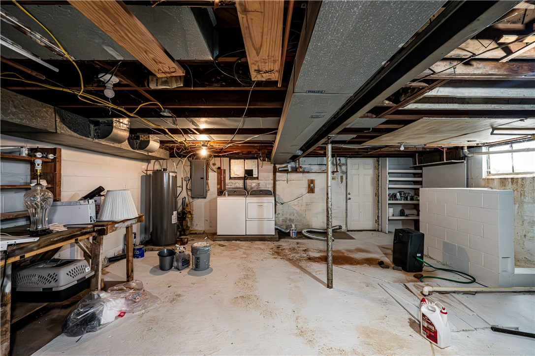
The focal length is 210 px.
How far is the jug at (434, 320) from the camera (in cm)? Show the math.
Endpoints: (436, 302), (439, 347)
Real size ~ 40.4 cm
Size in pixels = sqrt((439 - 436)**2 + (347 - 302)**2) = 45 px
Depth = focal length * real size / size in pixels = 210 * 40.4 / 45 = 188.5 cm
